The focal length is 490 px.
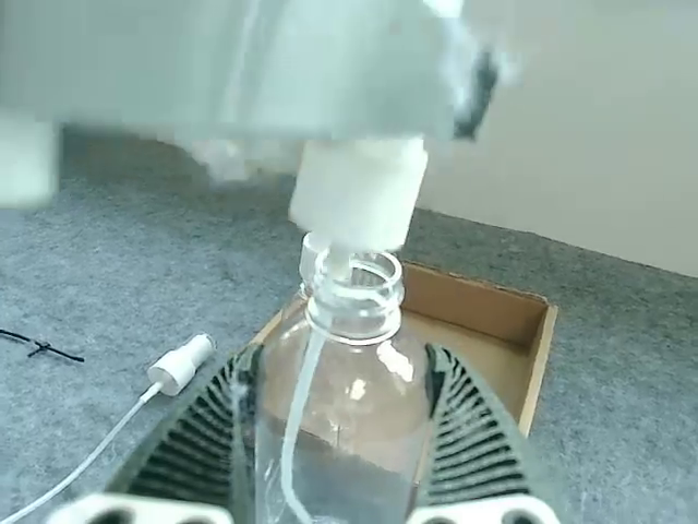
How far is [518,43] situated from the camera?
39.2 centimetres

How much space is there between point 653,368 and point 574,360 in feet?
0.17

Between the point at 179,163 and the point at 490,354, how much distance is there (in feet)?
1.43

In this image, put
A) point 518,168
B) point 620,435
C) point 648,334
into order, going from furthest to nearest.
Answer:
point 518,168, point 648,334, point 620,435

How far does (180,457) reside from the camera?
0.276ft

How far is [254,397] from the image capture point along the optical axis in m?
0.11

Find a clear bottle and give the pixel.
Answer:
(333, 437)

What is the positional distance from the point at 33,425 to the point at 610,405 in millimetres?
339

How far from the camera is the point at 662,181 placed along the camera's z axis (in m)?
0.39

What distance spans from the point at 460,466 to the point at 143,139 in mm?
665

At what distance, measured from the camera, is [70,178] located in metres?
0.55

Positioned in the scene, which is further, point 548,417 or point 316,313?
point 548,417

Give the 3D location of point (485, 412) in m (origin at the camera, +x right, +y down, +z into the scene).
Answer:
(0.024, 0.029, 0.097)

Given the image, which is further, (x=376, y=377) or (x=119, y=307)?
(x=119, y=307)

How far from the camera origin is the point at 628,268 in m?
0.42

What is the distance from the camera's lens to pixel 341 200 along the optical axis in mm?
87

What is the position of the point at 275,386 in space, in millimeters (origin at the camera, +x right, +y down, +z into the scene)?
(-19, 27, 108)

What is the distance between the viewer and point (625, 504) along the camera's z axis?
0.815ft
